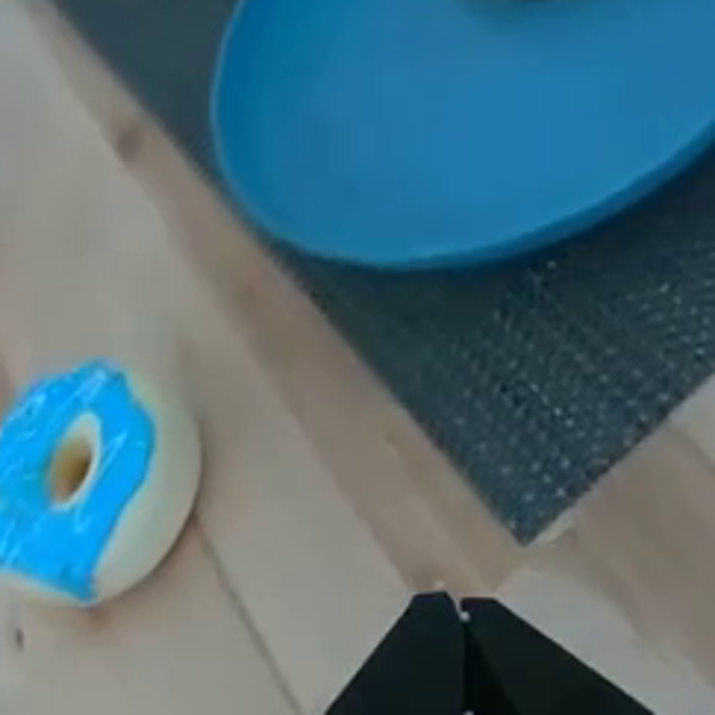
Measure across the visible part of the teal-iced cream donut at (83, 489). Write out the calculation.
True size ≈ 7.2 cm
Edges: (37, 592), (134, 374)
Size in pixels = √((134 - 37)² + (592 - 374)²) = 239 px
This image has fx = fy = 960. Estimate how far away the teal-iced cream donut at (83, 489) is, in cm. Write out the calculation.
Depth = focal length · true size / size in pixels = 960 · 7.2 / 239 = 28.9 cm
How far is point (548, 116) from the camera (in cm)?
28.6
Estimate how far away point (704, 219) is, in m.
0.255
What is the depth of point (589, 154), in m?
0.272
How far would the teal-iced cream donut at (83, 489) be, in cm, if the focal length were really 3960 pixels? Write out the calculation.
Depth = focal length · true size / size in pixels = 3960 · 7.2 / 239 = 119.3 cm
